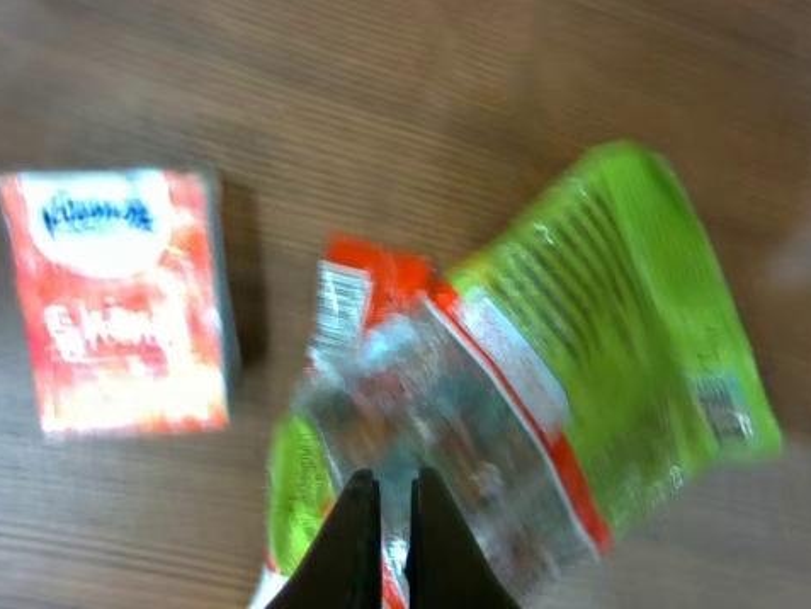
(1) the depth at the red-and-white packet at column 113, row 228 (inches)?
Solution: 5.7 inches from the camera.
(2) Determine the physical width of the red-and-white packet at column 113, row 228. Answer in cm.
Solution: 5.4 centimetres, roughly.
